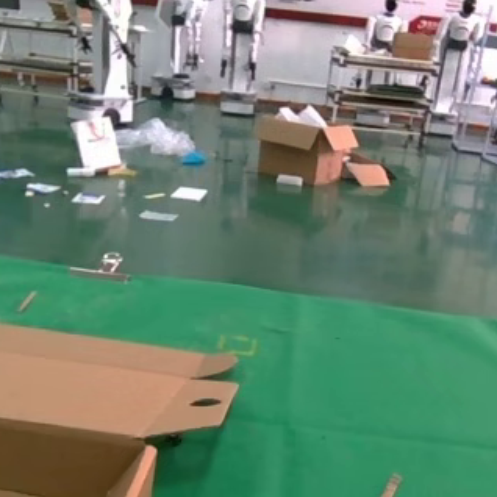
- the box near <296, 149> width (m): 0.35
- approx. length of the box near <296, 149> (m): 0.57
